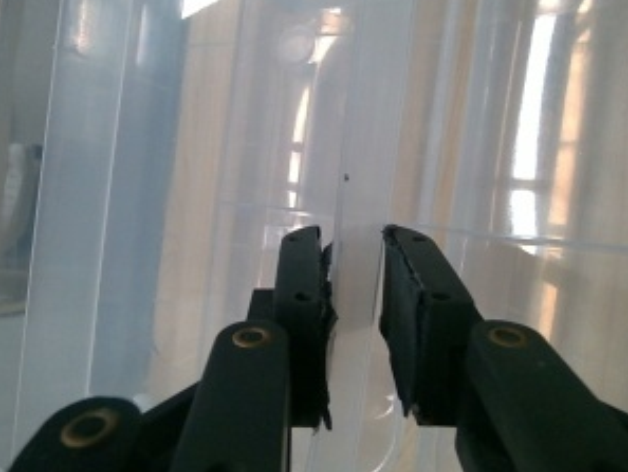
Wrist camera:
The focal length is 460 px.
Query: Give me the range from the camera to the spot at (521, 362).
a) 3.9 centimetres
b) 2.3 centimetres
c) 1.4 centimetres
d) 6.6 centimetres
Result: d
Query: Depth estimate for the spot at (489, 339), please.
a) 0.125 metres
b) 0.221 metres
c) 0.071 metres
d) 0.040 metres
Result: c
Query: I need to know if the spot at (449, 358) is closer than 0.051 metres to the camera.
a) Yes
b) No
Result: b
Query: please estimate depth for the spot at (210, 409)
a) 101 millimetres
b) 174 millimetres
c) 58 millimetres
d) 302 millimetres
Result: c
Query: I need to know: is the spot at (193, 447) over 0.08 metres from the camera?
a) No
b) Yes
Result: a
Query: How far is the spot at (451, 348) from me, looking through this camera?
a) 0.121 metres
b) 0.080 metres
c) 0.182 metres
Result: b
